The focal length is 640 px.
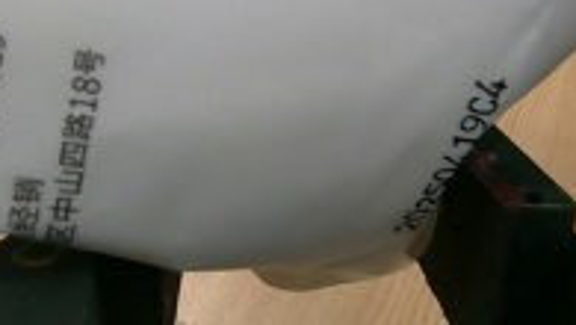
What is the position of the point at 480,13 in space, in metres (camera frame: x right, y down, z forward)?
(0.017, -0.013, 0.057)

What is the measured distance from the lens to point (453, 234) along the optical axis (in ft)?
0.268

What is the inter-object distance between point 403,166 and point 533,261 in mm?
21

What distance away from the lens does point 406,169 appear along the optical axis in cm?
6.3

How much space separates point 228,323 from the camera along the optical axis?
0.186m

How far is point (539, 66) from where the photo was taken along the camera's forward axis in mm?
62

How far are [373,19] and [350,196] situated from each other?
1.8 cm

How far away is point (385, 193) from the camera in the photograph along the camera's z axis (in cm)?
6.5

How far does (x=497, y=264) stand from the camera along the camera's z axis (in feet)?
0.241

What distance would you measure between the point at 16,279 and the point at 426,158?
4.1 cm

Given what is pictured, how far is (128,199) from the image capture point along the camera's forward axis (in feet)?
0.189

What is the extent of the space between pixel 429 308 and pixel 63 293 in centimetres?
15.3

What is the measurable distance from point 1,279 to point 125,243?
0.012 metres

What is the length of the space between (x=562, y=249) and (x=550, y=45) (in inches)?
0.92

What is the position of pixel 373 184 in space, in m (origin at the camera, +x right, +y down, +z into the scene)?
(0.008, 0.002, 0.063)

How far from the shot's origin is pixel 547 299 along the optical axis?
0.244ft

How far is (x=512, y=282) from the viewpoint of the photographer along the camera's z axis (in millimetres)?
73

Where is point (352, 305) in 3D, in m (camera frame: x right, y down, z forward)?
(0.019, 0.042, 0.194)
